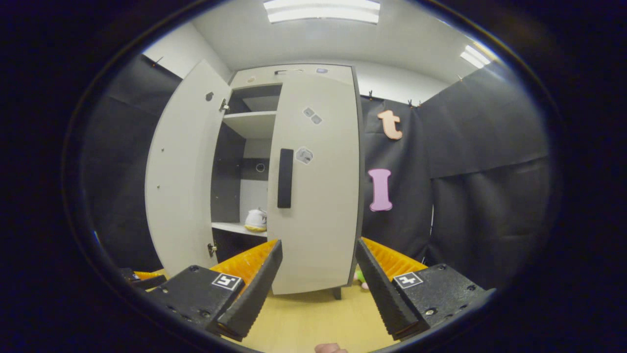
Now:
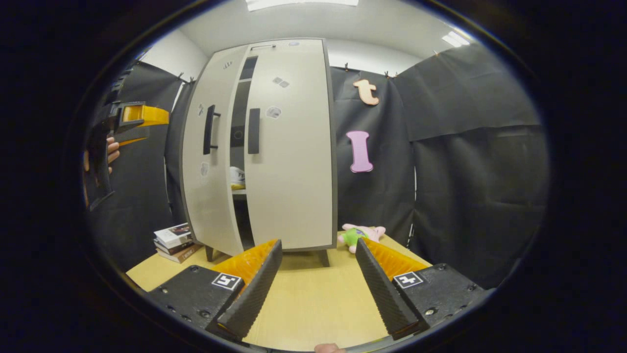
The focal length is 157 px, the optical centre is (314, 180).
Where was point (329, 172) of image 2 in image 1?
[353, 224]
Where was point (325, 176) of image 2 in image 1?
[349, 228]
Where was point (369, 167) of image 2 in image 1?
[388, 206]
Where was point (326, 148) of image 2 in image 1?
[353, 200]
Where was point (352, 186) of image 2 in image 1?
[370, 225]
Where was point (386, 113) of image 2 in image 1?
[408, 148]
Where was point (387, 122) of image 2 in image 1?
[409, 158]
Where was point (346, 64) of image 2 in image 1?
[370, 92]
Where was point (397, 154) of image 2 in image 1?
[418, 190]
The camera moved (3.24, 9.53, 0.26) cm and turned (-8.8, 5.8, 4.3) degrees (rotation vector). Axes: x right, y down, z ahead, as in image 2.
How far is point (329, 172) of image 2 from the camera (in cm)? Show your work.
In image 1: (353, 224)
Lens distortion: too large to triangulate
Depth ≈ 45.0 cm
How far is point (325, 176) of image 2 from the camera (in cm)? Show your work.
In image 1: (349, 228)
Lens distortion: too large to triangulate
Depth ≈ 44.8 cm
